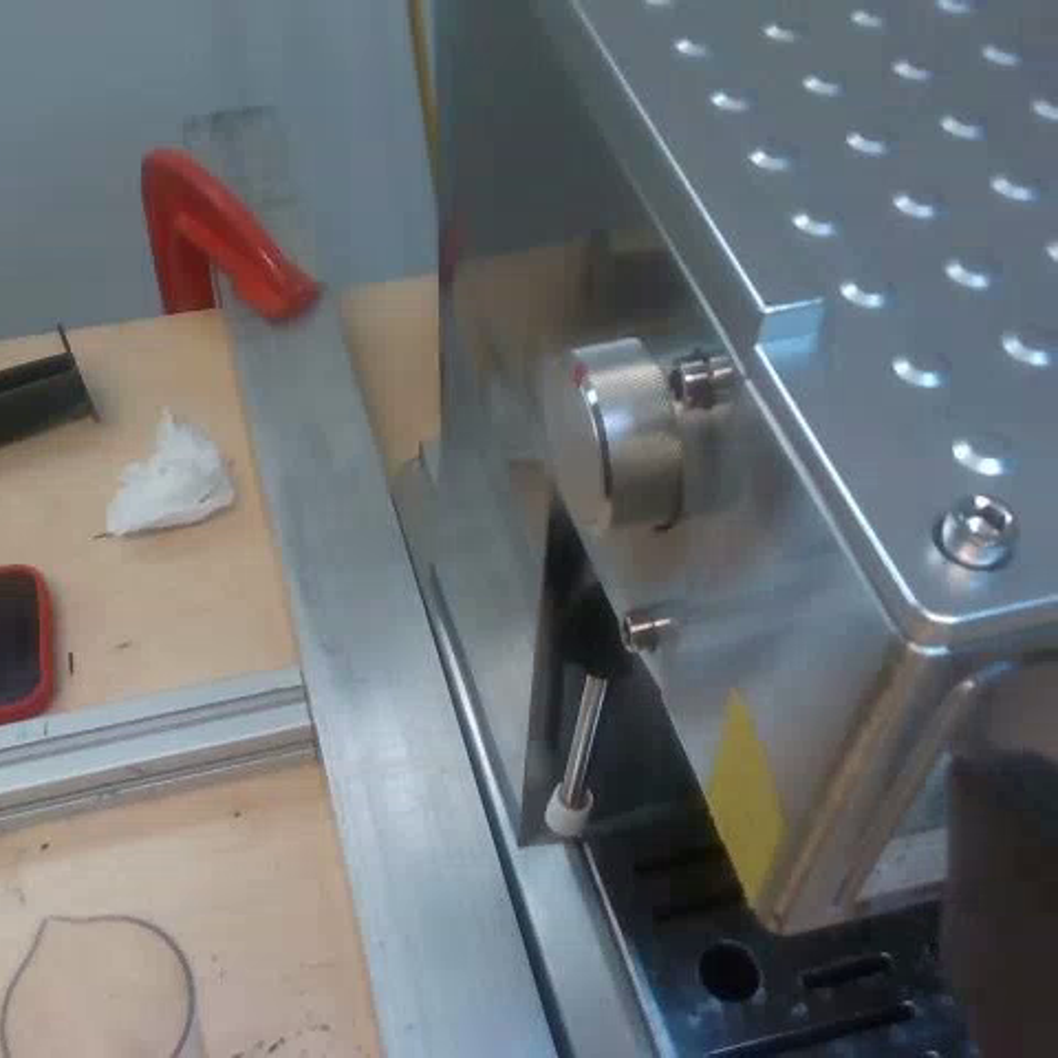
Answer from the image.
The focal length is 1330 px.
If the only one of the red clamp @ x=203, y=225 and the round metal knob @ x=609, y=417 left unmoved is the one nearest the lens, is the red clamp @ x=203, y=225 left unmoved? Answer: No
Reading the objects left to right like words in a sentence, does the white tissue @ x=179, y=486 come before or after the round metal knob @ x=609, y=417? Answer: Before
If the red clamp @ x=203, y=225 started tipping sideways toward the round metal knob @ x=609, y=417, which side of the red clamp @ x=203, y=225, right or left as the camera sees it, would need a brace? Answer: Right
Does the round metal knob @ x=609, y=417 fail to be farther from the camera than the red clamp @ x=203, y=225? Answer: Yes
